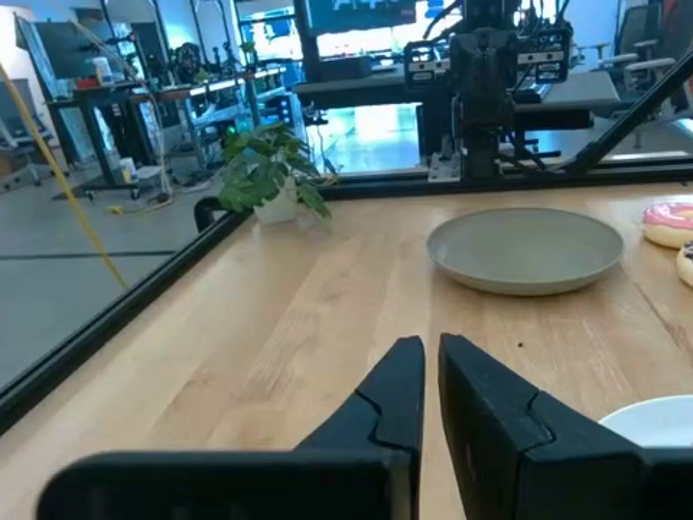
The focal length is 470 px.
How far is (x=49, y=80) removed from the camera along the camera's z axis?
3.613 m

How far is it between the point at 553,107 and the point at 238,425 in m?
1.027

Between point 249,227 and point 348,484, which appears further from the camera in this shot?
point 249,227

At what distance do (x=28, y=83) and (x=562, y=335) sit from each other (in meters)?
4.255

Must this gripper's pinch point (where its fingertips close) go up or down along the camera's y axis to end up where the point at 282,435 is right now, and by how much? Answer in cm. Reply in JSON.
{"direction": "down", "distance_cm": 9.5}

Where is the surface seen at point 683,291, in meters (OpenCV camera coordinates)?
(0.298, 0.027, 0.389)

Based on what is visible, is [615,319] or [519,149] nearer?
[615,319]

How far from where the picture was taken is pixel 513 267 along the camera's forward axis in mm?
470

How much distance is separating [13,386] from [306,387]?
238mm

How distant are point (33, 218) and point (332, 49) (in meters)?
3.479

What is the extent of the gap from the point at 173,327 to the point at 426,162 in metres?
0.580

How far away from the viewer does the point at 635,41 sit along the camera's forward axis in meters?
3.272

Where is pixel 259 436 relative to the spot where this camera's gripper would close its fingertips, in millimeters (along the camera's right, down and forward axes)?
(-76, 96, 203)

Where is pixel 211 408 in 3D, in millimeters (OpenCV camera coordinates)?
(-97, 107, 345)

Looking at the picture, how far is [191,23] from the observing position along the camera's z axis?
375.3cm

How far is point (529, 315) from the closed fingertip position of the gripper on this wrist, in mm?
315

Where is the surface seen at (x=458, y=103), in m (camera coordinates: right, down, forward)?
(0.163, -0.228, 0.672)

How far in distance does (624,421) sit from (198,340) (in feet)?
1.132

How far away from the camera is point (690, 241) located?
412 millimetres

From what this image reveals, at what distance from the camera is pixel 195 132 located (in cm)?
380.2

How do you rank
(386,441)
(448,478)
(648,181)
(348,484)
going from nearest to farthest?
(348,484)
(386,441)
(448,478)
(648,181)

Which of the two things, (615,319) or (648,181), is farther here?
(648,181)

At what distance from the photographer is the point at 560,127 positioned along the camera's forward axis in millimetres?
1080

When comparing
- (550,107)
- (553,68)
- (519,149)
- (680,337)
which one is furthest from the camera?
(550,107)

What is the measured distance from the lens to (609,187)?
66.4 centimetres

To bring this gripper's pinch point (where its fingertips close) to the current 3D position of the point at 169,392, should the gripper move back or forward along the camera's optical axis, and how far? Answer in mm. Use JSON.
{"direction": "forward", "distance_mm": 261}

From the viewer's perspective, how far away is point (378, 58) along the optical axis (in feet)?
3.992
